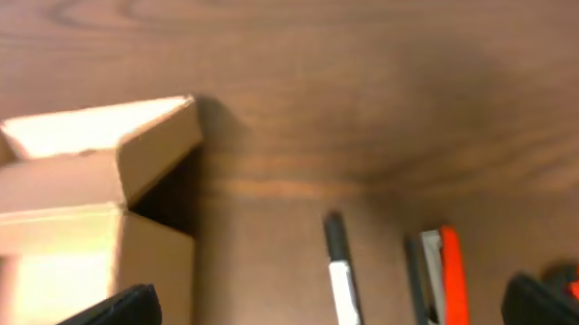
What's the gripper-frame vertical offset between the gripper's line and the pen near x=348, y=316 in cm? Round it.
Answer: 13 down
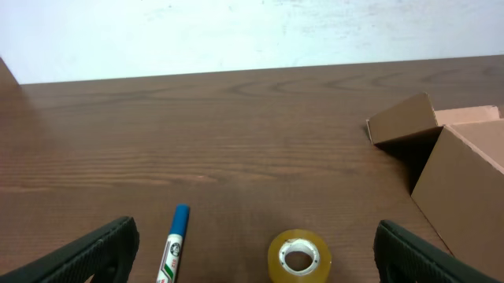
What's the gripper-frame vertical offset between the gripper's line and the blue marker near x=177, y=233 in cm? Round it.
Answer: 12 down
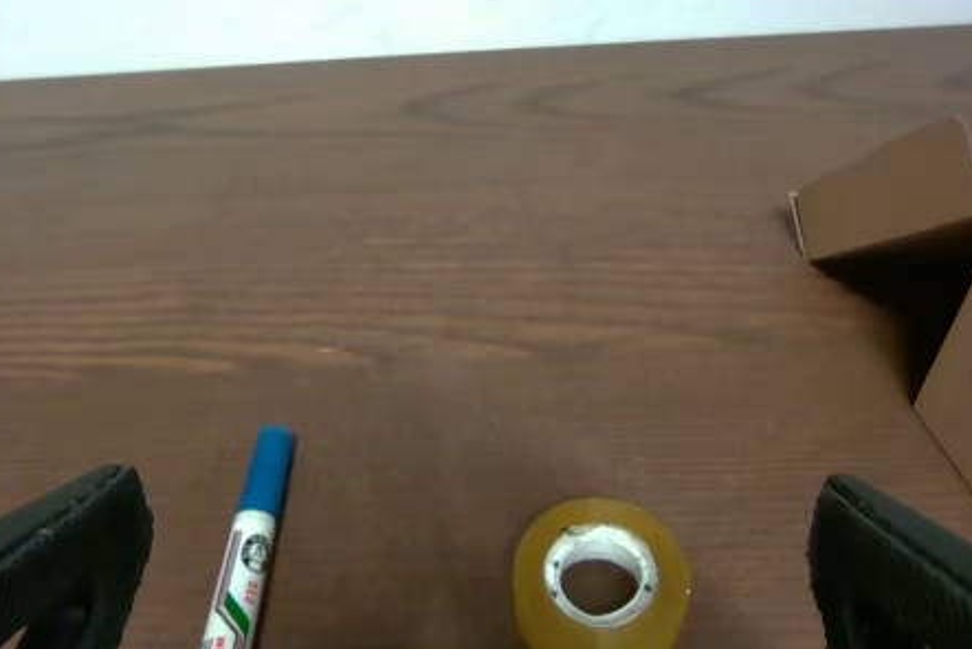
What's the gripper-frame vertical offset between the gripper's line and the blue marker near x=256, y=559 in cm? Round it.
Answer: 13 down
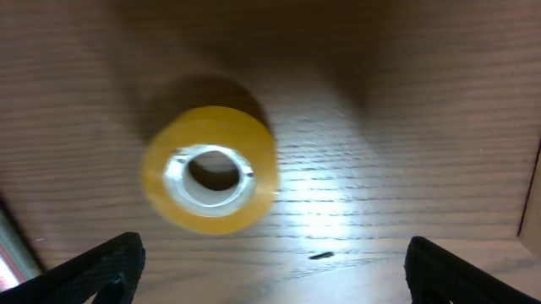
What's the gripper-frame vertical offset between the gripper's line and the tape near x=213, y=129 in cm? Round it.
Answer: 3 up
